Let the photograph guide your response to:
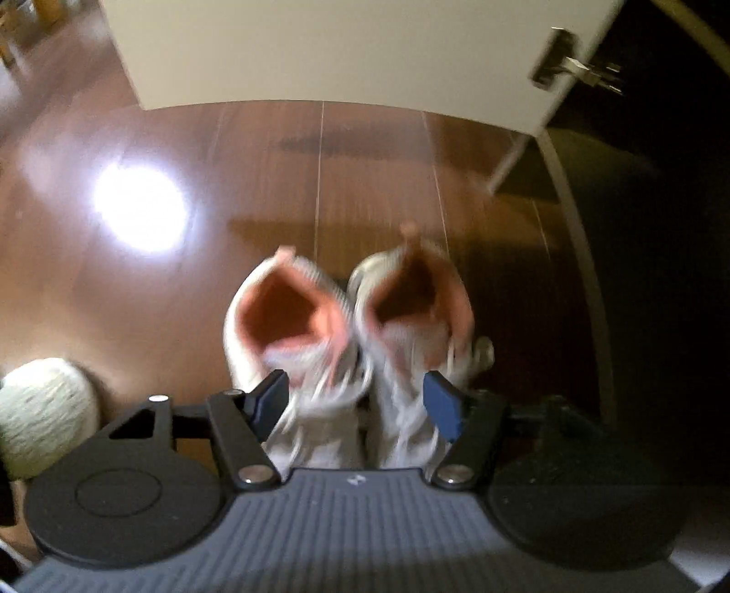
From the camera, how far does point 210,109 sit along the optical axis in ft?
1.499

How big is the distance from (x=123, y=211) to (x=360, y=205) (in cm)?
32.8

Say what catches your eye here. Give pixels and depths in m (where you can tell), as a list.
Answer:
- white cabinet (320, 46)
- wood floor (274, 183): 0.414 m
- pink-lined sneakers (347, 338)

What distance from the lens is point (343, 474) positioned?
5.8cm

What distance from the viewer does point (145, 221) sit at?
379mm

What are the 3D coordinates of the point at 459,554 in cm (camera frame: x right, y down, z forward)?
(1.5, 3.7, 3.7)

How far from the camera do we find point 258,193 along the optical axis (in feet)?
1.336

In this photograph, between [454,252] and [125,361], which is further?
[454,252]

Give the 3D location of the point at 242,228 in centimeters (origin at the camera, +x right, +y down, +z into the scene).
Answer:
(-13.7, -7.8, 38.8)

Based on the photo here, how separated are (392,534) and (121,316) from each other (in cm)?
40.8

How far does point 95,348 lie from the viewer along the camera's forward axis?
317 millimetres

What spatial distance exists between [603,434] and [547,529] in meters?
0.039

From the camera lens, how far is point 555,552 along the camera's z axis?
3.2cm

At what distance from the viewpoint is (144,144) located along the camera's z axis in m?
0.424

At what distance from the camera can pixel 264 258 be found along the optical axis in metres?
0.378

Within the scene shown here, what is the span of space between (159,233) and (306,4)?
1.061 feet

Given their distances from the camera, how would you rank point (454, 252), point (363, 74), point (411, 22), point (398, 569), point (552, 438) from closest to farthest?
point (398, 569) → point (552, 438) → point (411, 22) → point (363, 74) → point (454, 252)

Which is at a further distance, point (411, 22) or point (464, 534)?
point (411, 22)
